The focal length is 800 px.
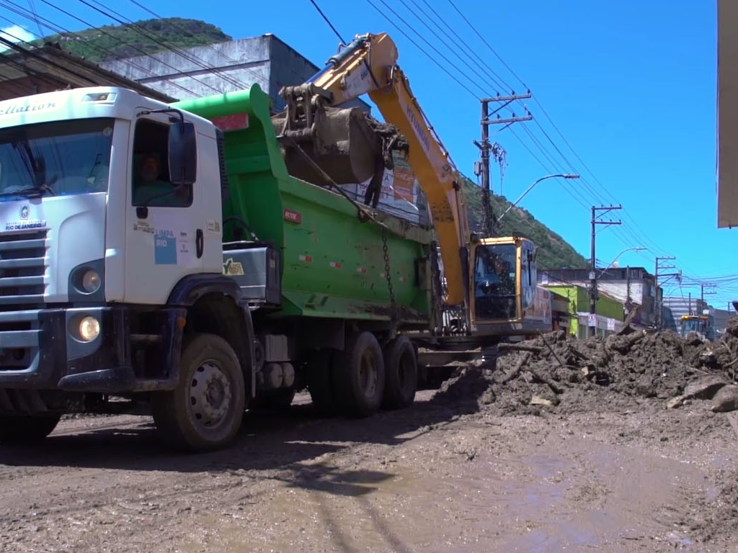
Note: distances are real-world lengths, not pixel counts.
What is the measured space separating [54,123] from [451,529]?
4.48 m

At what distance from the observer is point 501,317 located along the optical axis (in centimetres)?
1725

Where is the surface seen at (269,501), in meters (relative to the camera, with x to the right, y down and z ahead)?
(-0.69, 1.56, 5.53)

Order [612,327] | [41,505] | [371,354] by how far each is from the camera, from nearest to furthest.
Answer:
1. [41,505]
2. [371,354]
3. [612,327]

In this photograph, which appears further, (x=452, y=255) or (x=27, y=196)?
(x=452, y=255)

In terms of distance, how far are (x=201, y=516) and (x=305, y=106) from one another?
6.42m

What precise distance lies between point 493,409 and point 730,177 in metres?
7.21

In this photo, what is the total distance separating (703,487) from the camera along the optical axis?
21.8ft

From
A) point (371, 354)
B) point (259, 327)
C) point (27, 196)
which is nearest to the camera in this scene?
point (27, 196)

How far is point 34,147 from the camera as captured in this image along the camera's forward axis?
6.59m

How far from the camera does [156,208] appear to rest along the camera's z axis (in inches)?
264

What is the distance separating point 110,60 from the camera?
34142 mm

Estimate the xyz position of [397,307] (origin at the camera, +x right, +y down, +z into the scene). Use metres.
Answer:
(0.42, 0.46, 11.81)

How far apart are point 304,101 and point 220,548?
694 cm

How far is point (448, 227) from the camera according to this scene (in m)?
14.1

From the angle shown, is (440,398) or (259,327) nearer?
(259,327)

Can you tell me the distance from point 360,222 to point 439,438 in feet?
11.0

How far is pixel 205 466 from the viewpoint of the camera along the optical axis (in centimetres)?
662

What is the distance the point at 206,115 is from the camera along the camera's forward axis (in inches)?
335

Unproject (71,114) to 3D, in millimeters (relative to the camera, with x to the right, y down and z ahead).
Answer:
(-2428, -1322, 6480)

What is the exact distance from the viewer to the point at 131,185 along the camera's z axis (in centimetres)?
648

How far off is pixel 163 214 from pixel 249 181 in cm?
188

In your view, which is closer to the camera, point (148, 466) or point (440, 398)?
point (148, 466)
